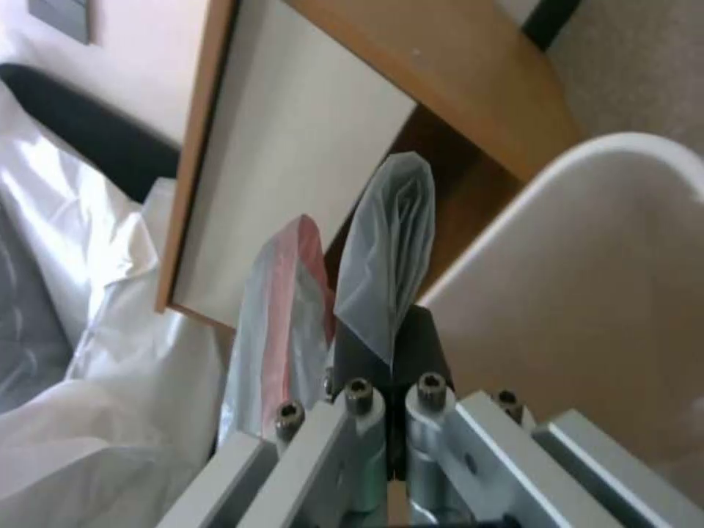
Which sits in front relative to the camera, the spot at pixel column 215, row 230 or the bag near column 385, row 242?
The bag near column 385, row 242 sits closer.
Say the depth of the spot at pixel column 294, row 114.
Looks like 30.9cm.
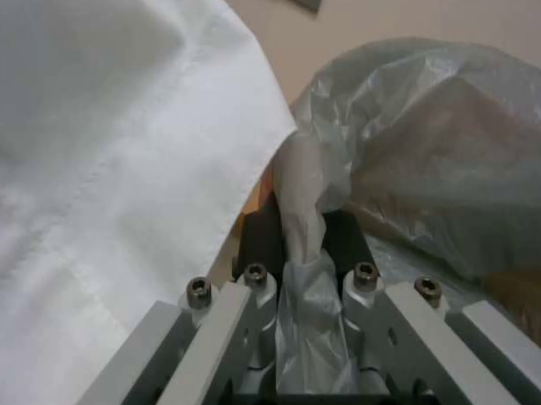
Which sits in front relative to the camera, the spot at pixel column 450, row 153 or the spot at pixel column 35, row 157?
The spot at pixel column 35, row 157 sits closer.
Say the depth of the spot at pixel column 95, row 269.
Looks like 6.7cm.
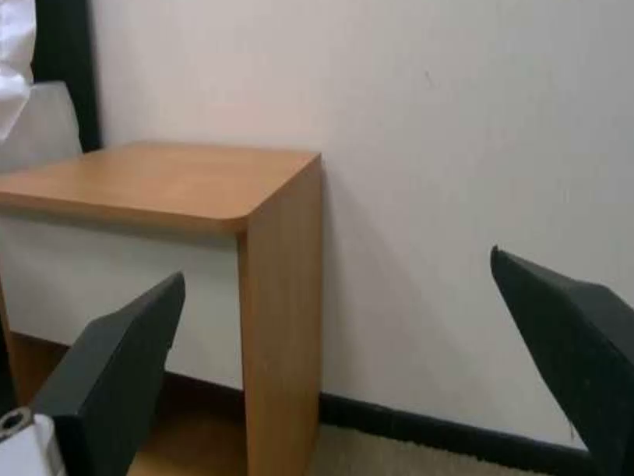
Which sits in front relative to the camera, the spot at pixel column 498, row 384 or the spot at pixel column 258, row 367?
The spot at pixel column 258, row 367 sits closer.
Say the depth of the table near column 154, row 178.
Looks like 51.2cm.
